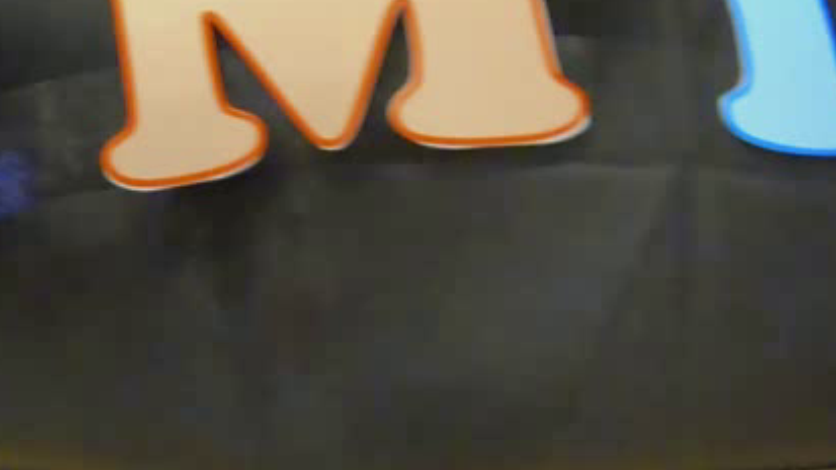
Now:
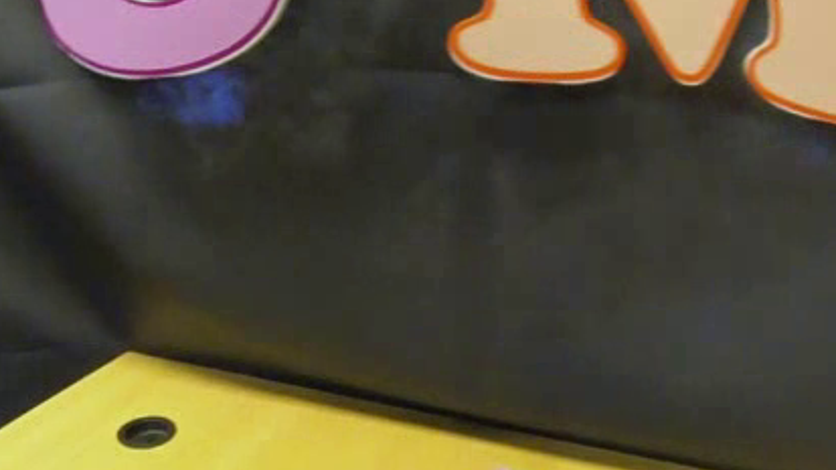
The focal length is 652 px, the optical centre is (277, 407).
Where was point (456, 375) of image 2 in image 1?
[192, 456]
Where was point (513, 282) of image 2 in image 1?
[216, 365]
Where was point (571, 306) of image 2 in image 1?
[275, 375]
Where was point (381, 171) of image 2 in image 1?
[77, 289]
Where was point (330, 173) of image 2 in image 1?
[36, 298]
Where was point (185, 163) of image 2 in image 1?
out of view
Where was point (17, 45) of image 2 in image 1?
out of view
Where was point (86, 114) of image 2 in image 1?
out of view
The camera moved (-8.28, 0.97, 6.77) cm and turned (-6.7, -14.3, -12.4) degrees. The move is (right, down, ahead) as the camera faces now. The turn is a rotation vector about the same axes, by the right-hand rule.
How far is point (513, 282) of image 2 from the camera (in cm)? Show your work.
In image 1: (216, 365)
Lens distortion: too large to triangulate
Estimated depth ~ 48.4 cm
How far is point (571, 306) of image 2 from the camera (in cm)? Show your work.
In image 1: (275, 375)
Lens distortion: too large to triangulate
Estimated depth ~ 47.4 cm
